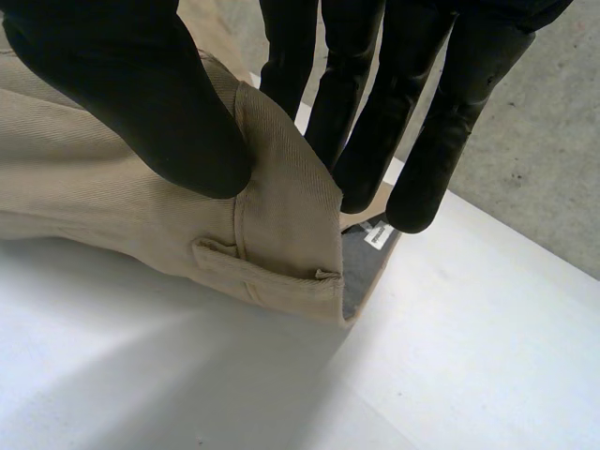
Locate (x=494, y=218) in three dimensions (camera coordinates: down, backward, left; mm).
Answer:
(-5, -625, -336)

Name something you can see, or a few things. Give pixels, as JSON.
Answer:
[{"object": "waistband", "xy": [282, 187]}]

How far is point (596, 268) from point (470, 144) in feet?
0.904

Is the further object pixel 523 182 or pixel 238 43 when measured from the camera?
pixel 238 43

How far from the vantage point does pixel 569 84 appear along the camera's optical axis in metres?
0.544

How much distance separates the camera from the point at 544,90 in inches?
22.10

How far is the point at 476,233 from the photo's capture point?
0.526m

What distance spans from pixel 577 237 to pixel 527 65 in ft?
0.925

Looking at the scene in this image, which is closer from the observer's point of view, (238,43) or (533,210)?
(533,210)

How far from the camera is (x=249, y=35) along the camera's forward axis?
0.821m

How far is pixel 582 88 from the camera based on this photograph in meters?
0.537

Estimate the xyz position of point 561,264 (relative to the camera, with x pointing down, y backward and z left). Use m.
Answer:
(0.066, -0.562, -0.406)

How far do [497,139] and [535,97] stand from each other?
0.079 meters

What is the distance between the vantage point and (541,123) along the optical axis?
1.875 feet

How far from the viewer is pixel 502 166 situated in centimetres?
61.4

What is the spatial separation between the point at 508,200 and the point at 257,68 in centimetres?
58.2

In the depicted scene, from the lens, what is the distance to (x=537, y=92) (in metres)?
0.566
